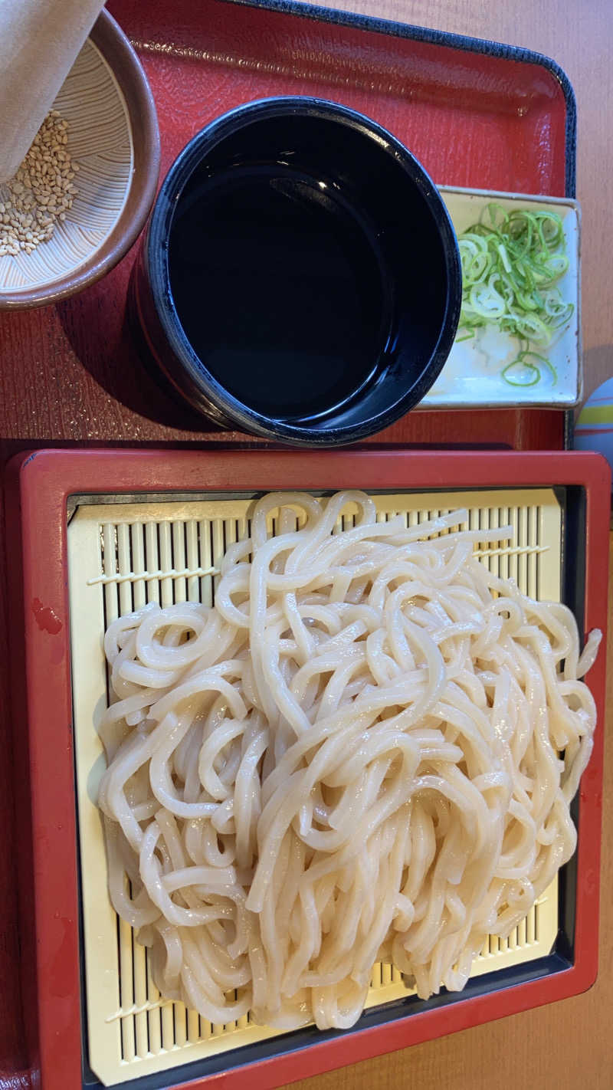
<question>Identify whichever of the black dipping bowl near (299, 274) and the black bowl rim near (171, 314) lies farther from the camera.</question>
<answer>The black dipping bowl, I'd say.</answer>
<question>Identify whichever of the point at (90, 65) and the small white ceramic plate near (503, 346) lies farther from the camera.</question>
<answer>The small white ceramic plate near (503, 346), I'd say.</answer>
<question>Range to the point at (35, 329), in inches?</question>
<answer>About 12.0 inches.</answer>
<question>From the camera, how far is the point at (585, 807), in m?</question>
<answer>Close to 0.339 metres.</answer>
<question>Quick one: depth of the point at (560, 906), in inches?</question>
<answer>13.6 inches or so.</answer>
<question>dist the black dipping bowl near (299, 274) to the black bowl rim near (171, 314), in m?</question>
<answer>Around 0.063 metres, point to point.</answer>
